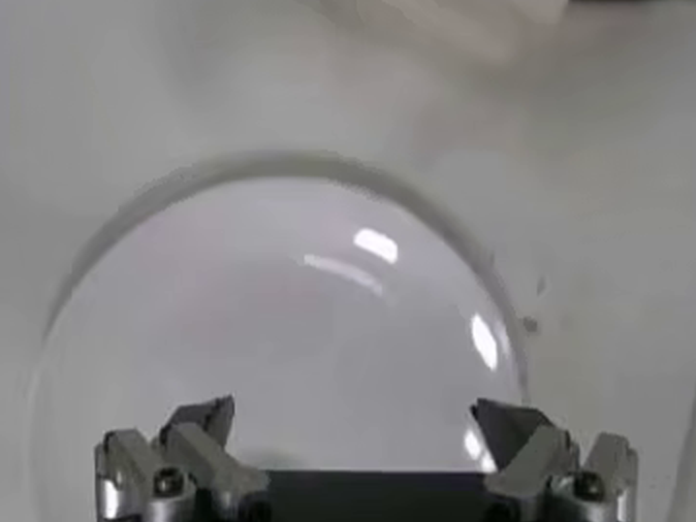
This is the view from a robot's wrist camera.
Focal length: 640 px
<question>By what amount is the spot at (x=468, y=237) deeper than the spot at (x=82, y=383)? [inches]</question>
<answer>My estimate is 3 inches.</answer>
<question>Estimate the distance from the camera to the spot at (x=84, y=251). [inches]</question>
<answer>The spot at (x=84, y=251) sits about 16 inches away.</answer>
<question>the depth at the spot at (x=235, y=68)? [inches]</question>
<answer>Approximately 17 inches.</answer>
<question>distance from camera to the spot at (x=576, y=142)? [inches]</question>
<answer>Close to 19 inches.</answer>
<question>Can you measure the spot at (x=576, y=142) to the spot at (x=313, y=218)? [inches]</question>
<answer>That's roughly 8 inches.</answer>
